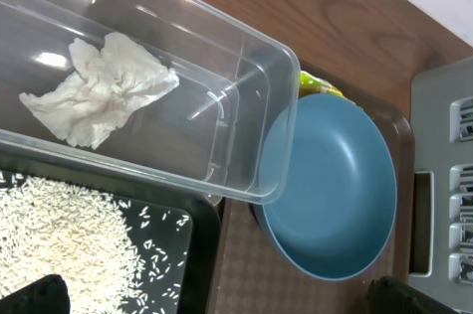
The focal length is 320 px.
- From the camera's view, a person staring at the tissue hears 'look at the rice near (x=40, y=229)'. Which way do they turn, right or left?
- Left.
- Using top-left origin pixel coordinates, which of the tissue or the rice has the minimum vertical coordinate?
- The tissue.
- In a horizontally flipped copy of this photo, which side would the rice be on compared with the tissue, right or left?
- Right.
